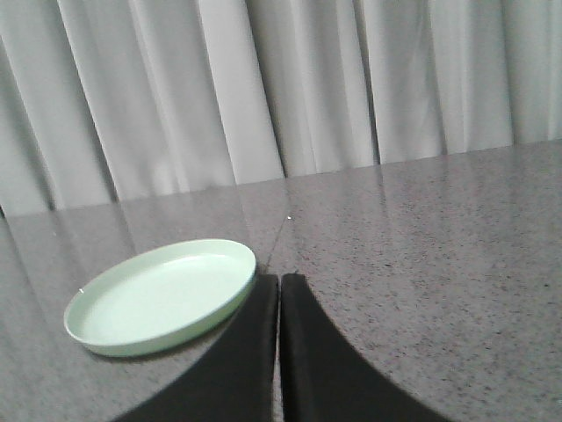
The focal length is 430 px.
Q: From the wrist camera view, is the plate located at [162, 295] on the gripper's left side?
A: yep
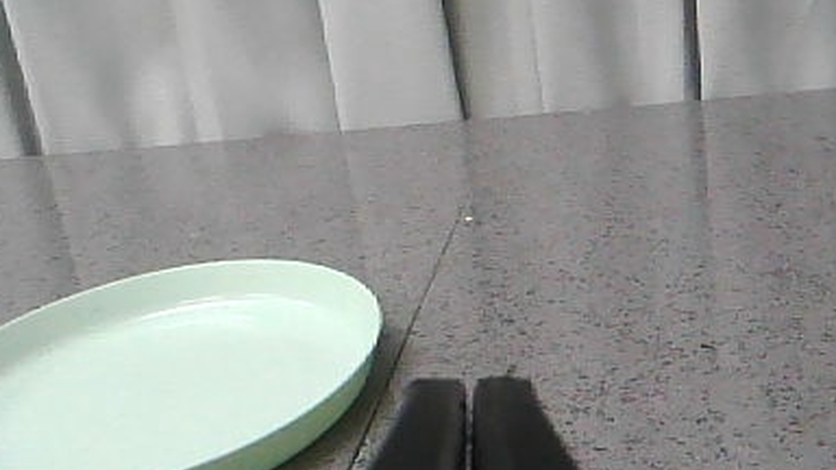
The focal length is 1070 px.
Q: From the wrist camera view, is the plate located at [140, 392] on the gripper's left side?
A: yep
